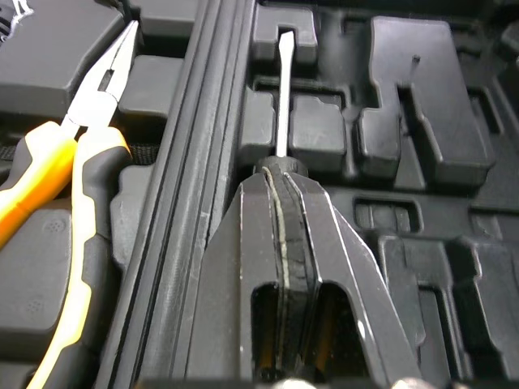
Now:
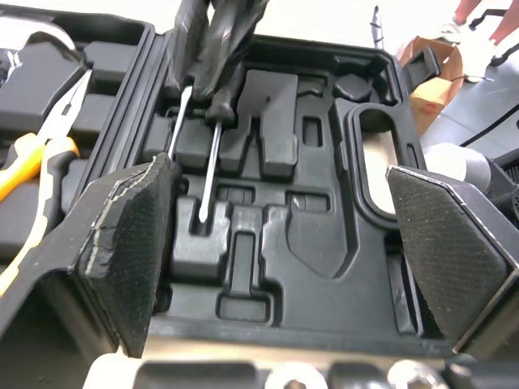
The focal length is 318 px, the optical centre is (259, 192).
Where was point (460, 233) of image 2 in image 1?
out of view
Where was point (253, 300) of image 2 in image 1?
out of view
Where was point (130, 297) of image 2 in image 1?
on the gripper
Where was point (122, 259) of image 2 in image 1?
on the gripper
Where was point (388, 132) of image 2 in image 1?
out of view
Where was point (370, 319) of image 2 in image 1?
out of view
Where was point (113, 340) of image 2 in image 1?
on the gripper
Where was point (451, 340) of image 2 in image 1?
on the gripper
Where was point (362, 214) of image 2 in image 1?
out of view
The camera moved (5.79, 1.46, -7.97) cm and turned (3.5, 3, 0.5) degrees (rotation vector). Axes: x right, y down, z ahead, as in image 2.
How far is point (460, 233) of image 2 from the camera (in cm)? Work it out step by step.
In image 1: out of view, so can't triangulate
Depth ≈ 6.8 cm
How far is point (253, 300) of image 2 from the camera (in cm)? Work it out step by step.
In image 1: out of view, so can't triangulate
Depth ≈ 16.3 cm
